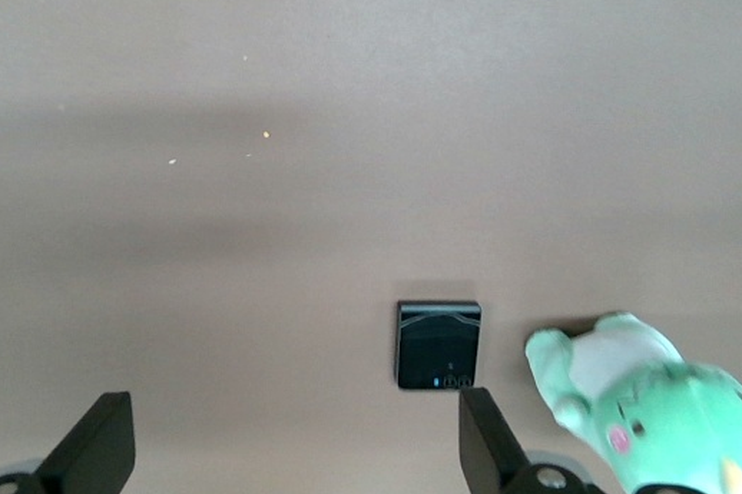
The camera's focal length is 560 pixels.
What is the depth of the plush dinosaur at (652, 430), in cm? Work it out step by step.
Physical size: about 9.3 cm
Edges: (613, 468), (717, 368)
Size in pixels = sqrt((717 - 613)^2 + (468 - 368)^2) = 144 px
Depth = focal length * physical size / size in pixels = 560 * 9.3 / 144 = 36.2 cm
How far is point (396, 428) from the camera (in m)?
0.52
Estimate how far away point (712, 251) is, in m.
0.47
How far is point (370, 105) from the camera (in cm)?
44.5
